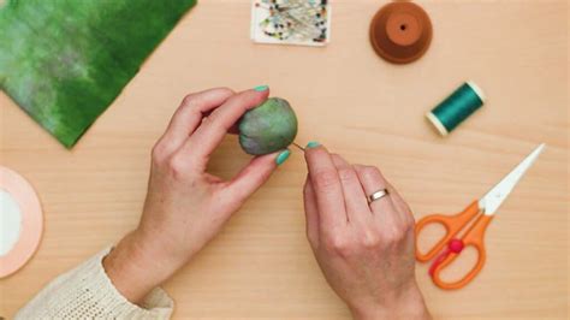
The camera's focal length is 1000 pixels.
<question>how long is the scissors actually, not in the image
Reply in plain English.</question>
<answer>Physically, the scissors is about 16.4 centimetres in length.</answer>
<question>How far from the camera would you say the spool of teal thread at (456, 107) is? Reply in plain English.</question>
<answer>In camera coordinates, the spool of teal thread at (456, 107) has a depth of 94.0 centimetres.</answer>
<question>Give your best guess for how wide the cactus pin cushion is. Reply in plain English.</question>
<answer>The cactus pin cushion is approximately 5.5 centimetres in width.</answer>
<question>Is the scissors more than 8.3 centimetres in width?</question>
<answer>No</answer>
<question>I need the width of the spool of teal thread at (456, 107). Reply in plain English.</question>
<answer>The physical width of the spool of teal thread at (456, 107) comes out to 2.6 centimetres.</answer>
<question>Give me a length estimate for the spool of teal thread at (456, 107). Reply in plain English.</question>
<answer>The longest side of the spool of teal thread at (456, 107) is approximately 5.4 centimetres.</answer>
